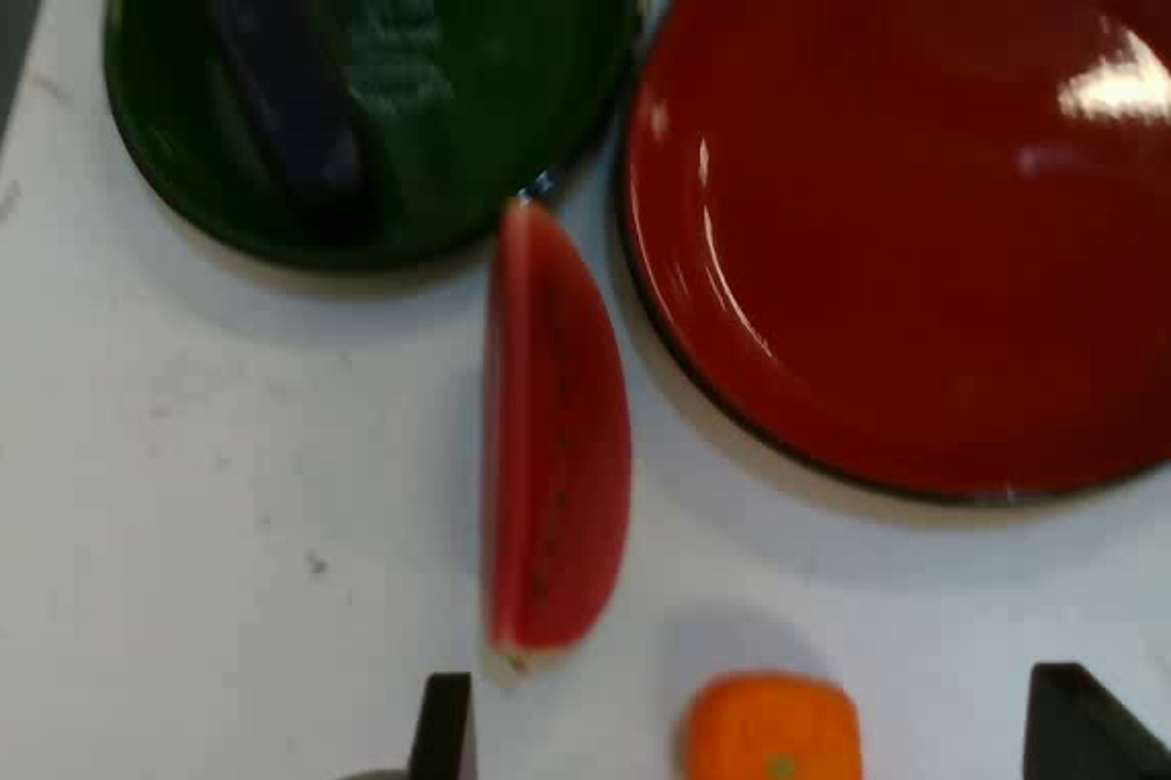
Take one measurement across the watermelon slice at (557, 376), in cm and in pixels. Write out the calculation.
True span ≈ 14.2 cm
Edges: (554, 650), (560, 226)
Span in the image = sqrt((560 - 554)^2 + (650 - 226)^2) = 424 px
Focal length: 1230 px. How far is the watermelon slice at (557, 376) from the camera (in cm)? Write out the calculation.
Depth = focal length * true span / span in the image = 1230 * 14.2 / 424 = 41.2 cm
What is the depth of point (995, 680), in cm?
42.2
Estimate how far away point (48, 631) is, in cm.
49.6
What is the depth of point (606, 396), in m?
0.426
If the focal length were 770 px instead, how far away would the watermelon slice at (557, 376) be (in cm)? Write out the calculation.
Depth = focal length * true span / span in the image = 770 * 14.2 / 424 = 25.8 cm
